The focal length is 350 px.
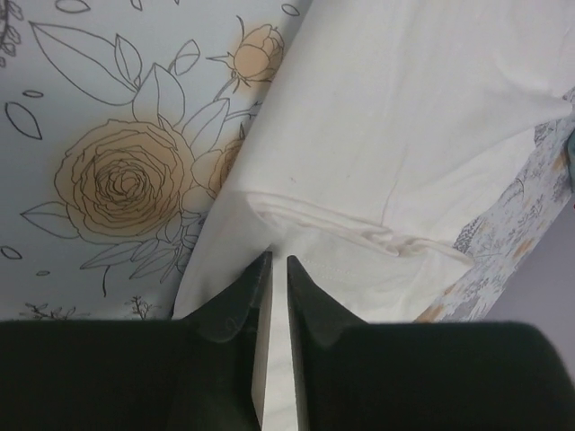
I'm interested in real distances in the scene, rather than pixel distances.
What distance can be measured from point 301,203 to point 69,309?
0.095m

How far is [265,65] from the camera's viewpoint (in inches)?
4.49

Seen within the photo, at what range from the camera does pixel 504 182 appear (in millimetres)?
277

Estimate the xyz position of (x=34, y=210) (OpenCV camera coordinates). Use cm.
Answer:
(-6.6, -0.2, 9.3)

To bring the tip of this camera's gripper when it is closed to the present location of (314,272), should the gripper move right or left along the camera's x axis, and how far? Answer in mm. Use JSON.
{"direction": "right", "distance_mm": 19}

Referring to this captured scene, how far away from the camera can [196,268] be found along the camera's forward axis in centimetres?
13.6

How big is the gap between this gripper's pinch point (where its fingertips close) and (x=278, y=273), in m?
0.016

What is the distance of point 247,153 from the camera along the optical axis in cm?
12.5

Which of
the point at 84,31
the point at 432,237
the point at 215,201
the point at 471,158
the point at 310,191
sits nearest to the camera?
the point at 84,31

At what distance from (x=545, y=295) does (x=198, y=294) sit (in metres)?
0.723

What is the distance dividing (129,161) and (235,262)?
6.0cm

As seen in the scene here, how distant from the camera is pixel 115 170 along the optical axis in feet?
0.333

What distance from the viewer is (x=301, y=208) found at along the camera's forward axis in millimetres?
154

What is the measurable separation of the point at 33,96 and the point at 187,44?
0.132 ft

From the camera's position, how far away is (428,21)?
0.483ft

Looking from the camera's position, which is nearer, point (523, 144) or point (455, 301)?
point (523, 144)

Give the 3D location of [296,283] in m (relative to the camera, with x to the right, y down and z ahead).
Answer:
(0.005, 0.019, 0.106)

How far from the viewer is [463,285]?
0.431m

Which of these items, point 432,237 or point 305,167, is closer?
point 305,167

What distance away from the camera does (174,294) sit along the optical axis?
5.52 inches

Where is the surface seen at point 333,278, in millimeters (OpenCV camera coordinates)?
(29, 32, 190)

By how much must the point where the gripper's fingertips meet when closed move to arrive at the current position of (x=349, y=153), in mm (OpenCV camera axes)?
(32, -47, 8)

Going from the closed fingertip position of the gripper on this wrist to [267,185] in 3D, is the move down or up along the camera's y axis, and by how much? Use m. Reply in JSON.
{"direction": "up", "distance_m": 0.031}

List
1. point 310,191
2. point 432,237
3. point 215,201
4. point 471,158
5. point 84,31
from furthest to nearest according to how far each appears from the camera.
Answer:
point 432,237, point 471,158, point 310,191, point 215,201, point 84,31

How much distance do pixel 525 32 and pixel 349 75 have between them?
0.461 ft

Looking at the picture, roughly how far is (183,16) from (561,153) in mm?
475
